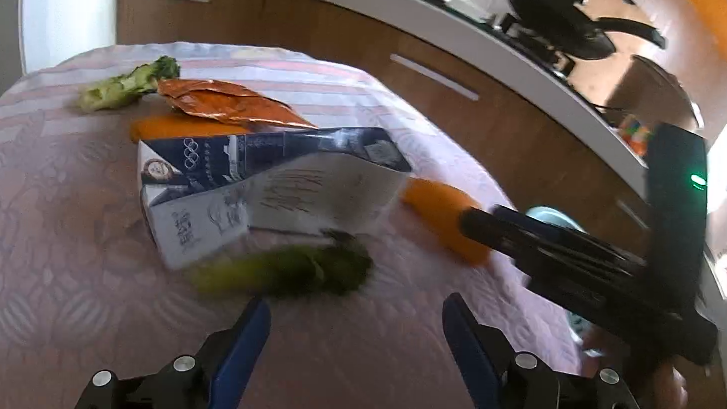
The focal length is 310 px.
Q1. Width of the blurred green vegetable scrap greater than 0.01 m? True or false?
A1. True.

Q2. Find the distance between the pale green stalk and the camera.
A2. 0.158 m.

Q3. Say which is more distant from the camera: the black wok or the crumpled orange foil wrapper.
A3. The black wok.

Q4. What's the distance to the blurred green vegetable scrap from the camera position?
A4. 0.141 m.

Q5. Camera-to-flattened white-and-navy carton range?
A5. 0.133 m.

